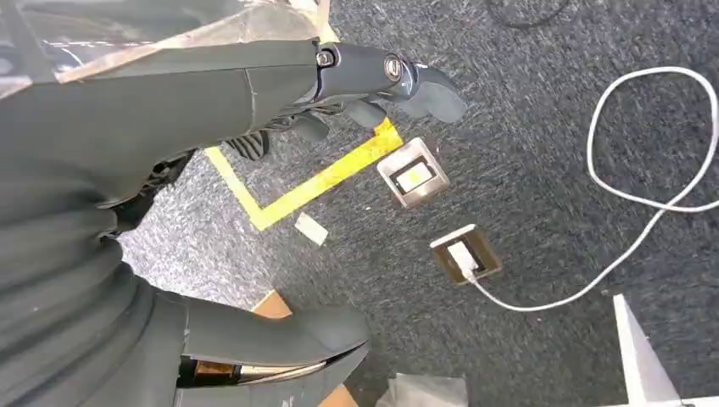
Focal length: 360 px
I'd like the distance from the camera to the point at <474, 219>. 0.730 metres.
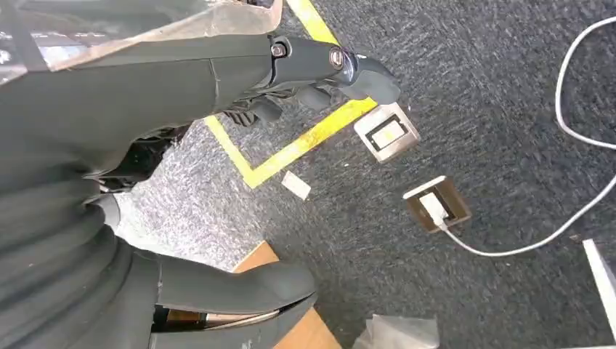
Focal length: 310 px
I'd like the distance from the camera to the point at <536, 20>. 0.515 metres.
